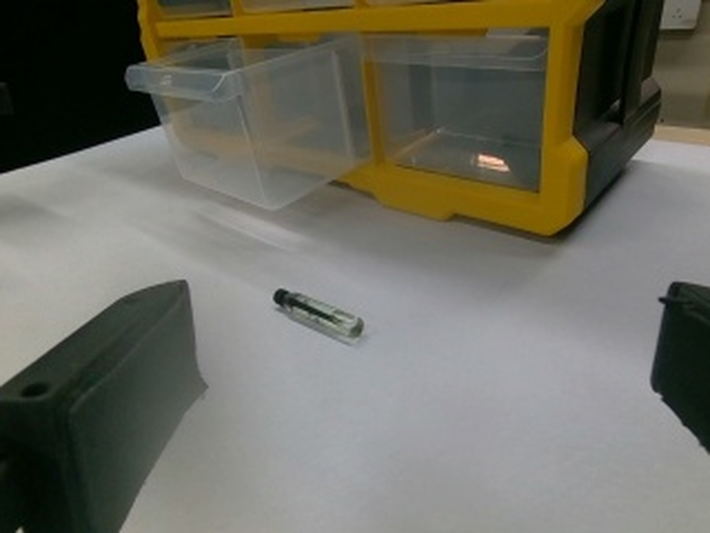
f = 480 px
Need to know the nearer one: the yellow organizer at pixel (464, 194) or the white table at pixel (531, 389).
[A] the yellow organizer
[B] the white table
[B]
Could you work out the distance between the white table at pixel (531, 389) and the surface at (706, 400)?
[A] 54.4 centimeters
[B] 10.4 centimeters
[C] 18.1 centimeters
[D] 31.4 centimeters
[B]
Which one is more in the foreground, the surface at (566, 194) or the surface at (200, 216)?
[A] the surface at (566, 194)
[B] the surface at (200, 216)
[A]
